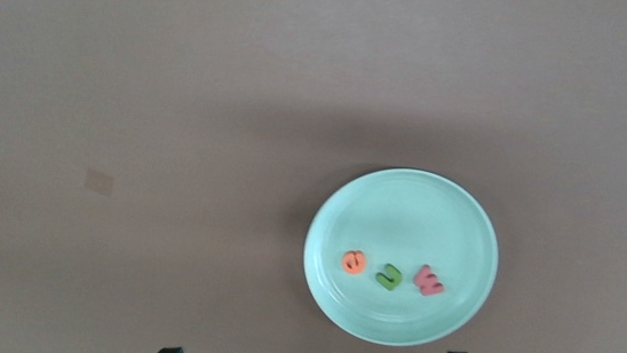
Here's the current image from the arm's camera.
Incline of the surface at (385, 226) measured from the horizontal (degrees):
1 deg
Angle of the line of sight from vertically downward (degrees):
16 deg
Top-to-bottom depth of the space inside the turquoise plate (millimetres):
22 millimetres
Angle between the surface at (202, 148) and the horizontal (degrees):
0 deg
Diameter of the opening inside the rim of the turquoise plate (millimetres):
189 millimetres
